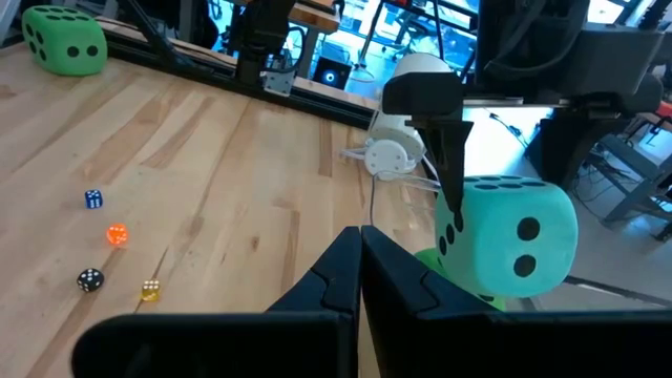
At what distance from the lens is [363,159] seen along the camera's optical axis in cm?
56.9

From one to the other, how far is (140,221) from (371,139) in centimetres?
36.5

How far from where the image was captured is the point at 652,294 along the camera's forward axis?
216.9 centimetres

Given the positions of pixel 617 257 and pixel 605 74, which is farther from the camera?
pixel 617 257

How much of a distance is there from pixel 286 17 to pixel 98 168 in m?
0.370

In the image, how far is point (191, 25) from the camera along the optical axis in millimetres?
1576

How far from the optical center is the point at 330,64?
2.238 meters

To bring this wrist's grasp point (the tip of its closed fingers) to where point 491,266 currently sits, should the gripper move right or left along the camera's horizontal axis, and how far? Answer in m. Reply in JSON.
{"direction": "right", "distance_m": 0.103}

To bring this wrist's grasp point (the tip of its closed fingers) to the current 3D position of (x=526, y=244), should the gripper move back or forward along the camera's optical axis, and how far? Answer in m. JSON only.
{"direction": "forward", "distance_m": 0.131}

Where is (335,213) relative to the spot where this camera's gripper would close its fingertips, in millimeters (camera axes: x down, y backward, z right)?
(18, -357, -9)

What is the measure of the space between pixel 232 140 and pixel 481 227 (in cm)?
40.0

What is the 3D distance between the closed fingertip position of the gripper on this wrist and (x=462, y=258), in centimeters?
17.8

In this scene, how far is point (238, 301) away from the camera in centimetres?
31.9

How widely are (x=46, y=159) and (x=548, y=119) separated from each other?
50.9 centimetres

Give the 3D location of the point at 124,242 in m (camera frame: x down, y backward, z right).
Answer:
(0.054, -0.329, -0.203)

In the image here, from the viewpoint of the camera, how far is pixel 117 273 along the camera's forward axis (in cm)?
30.3

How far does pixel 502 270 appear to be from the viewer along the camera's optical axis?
9.63 inches

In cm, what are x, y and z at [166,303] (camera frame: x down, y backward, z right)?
(10.2, -29.5, -14.6)

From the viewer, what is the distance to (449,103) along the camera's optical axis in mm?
218

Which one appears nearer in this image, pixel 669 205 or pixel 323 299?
pixel 323 299

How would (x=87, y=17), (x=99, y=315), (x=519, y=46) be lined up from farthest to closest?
(x=87, y=17), (x=99, y=315), (x=519, y=46)

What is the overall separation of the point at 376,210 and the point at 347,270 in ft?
1.412

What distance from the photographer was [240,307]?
0.315 meters

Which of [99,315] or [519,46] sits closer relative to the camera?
[519,46]

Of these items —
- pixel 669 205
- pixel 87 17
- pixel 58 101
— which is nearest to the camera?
pixel 58 101

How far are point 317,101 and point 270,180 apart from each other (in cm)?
29.1

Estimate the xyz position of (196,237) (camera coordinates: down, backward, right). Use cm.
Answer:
(5.4, -36.1, -14.5)
